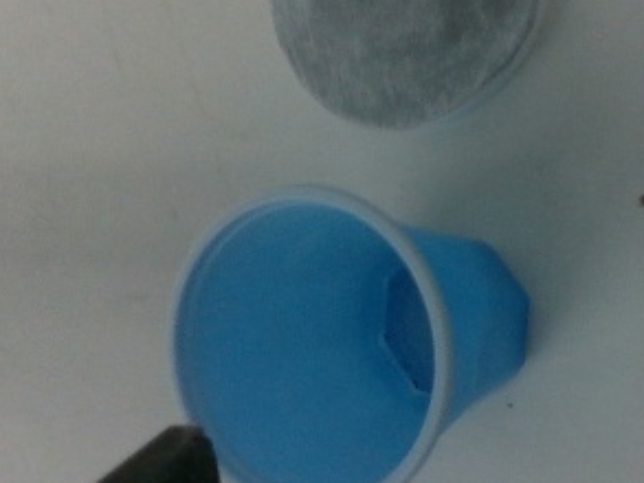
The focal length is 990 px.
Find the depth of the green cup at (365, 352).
I can't spot any green cup.
